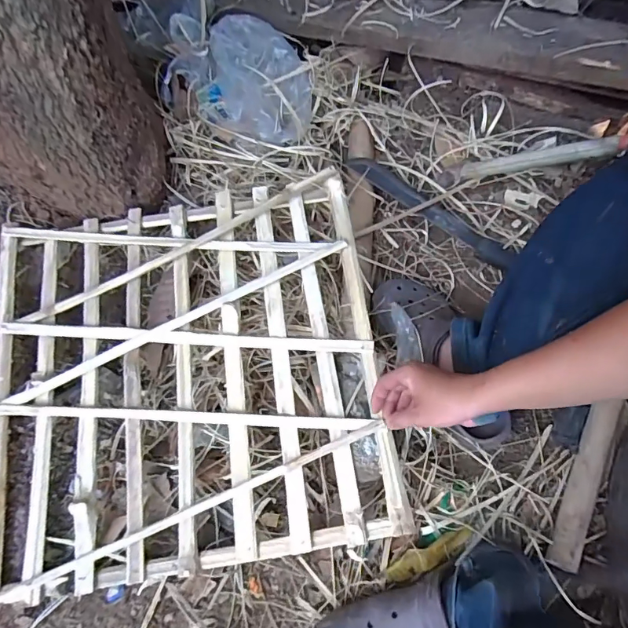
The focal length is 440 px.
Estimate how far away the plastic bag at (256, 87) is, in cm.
77.9
